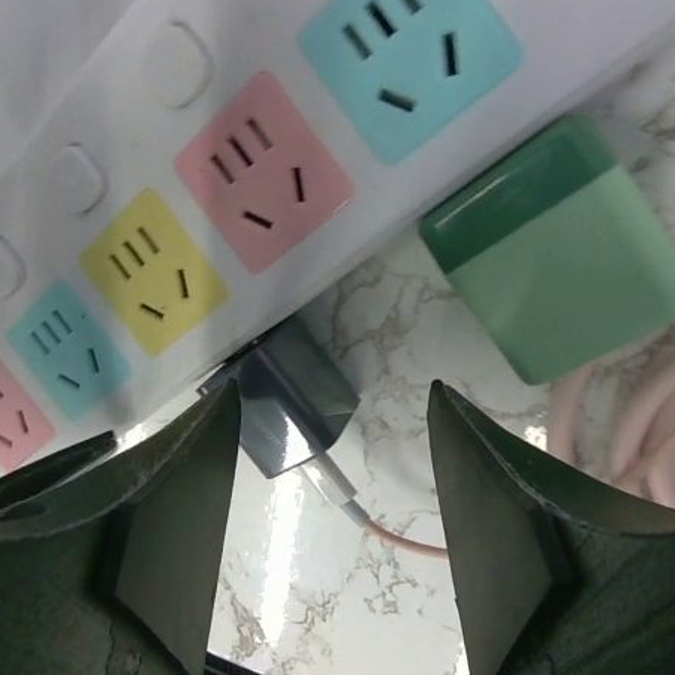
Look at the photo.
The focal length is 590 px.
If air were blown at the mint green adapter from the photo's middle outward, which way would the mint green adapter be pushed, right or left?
right
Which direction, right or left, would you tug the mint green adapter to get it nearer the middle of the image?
left
